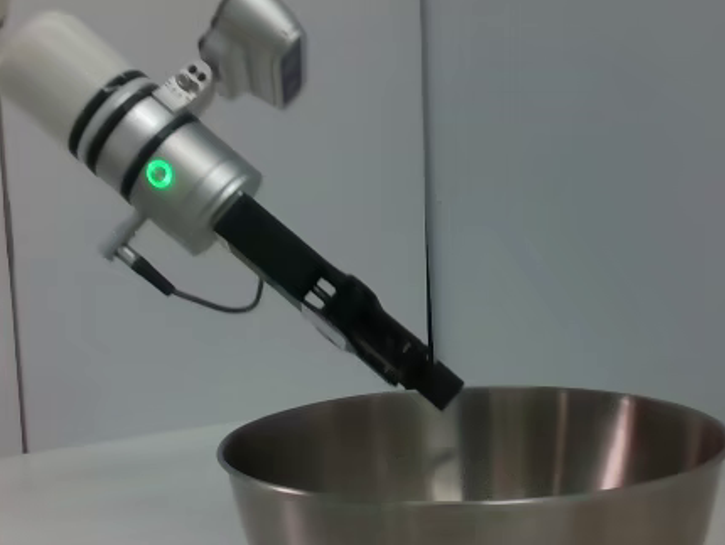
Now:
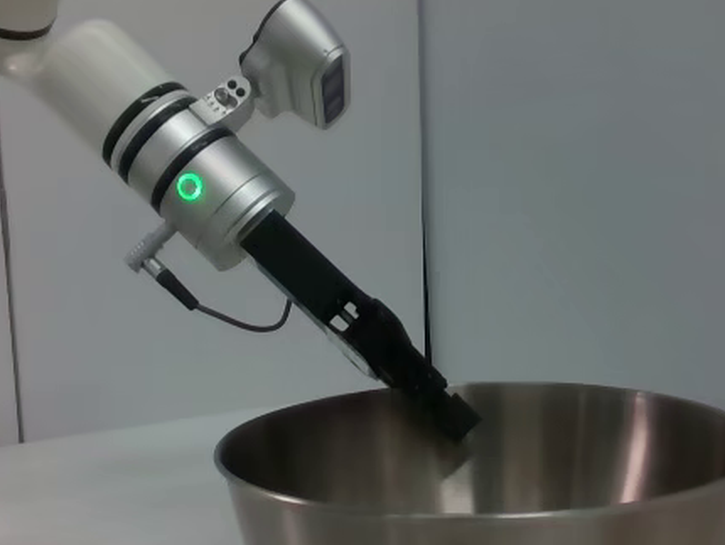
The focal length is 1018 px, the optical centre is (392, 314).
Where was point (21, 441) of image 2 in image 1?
[24, 451]
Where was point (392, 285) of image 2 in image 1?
[394, 289]
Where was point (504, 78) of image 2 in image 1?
[506, 86]
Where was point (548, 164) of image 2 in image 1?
[550, 172]
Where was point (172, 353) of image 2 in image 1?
[175, 360]
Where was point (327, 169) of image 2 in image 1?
[329, 177]
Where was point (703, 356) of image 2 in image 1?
[705, 364]
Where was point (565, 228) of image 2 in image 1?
[566, 235]
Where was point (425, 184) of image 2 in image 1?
[427, 192]
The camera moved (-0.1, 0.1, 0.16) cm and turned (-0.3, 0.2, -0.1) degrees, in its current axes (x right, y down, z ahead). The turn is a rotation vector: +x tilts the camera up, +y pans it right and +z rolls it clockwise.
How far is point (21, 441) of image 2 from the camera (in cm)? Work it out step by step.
Match in image 1: (24, 451)
Lens distortion: small
Corrected for the turn = (24, 451) rotated by (0.3, -0.2, 0.1) degrees = (20, 445)
Shift in y = 445 - 441 = 4 px, too small to triangulate
Depth: about 85.6 cm
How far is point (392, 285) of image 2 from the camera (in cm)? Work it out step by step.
Match in image 1: (394, 289)
Lens distortion: small
Corrected for the turn = (394, 289) rotated by (0.3, -0.2, 0.1) degrees = (390, 284)
Shift in x = 390 - 392 = -2 px, too small to triangulate
Depth: about 103.0 cm
